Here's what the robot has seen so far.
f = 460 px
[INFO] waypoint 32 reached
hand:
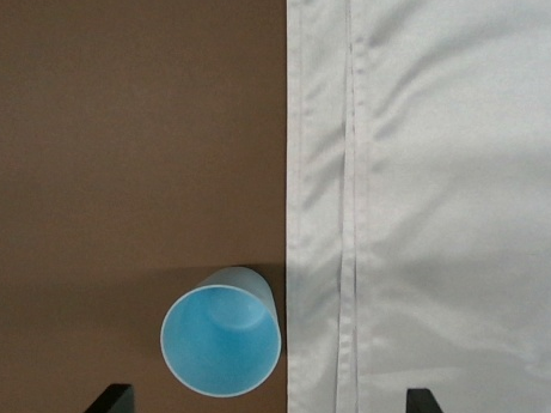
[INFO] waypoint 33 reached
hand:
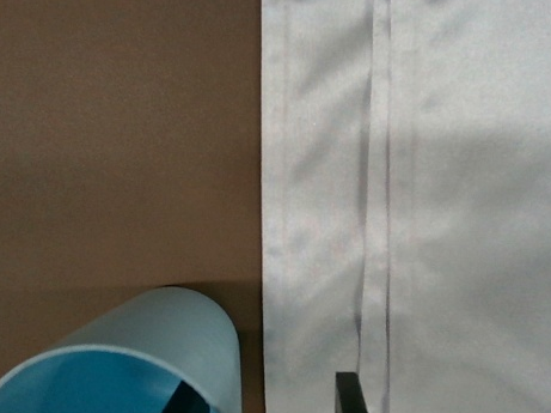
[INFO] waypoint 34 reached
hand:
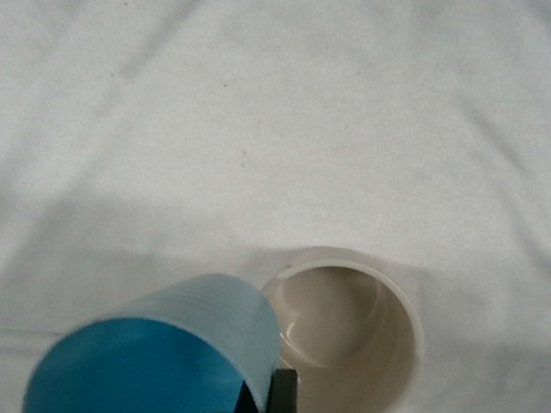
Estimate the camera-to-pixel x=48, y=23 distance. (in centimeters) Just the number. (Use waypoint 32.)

35.1

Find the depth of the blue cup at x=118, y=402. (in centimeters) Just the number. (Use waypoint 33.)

19.7

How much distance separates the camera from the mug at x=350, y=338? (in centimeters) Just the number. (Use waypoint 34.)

31.5

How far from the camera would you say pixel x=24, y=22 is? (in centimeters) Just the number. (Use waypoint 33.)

19.2

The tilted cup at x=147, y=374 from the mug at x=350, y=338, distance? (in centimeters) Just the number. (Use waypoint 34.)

16.2

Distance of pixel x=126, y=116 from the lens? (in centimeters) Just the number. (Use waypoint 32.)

35.8

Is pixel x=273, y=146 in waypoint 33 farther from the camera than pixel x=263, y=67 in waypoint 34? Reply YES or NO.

NO.

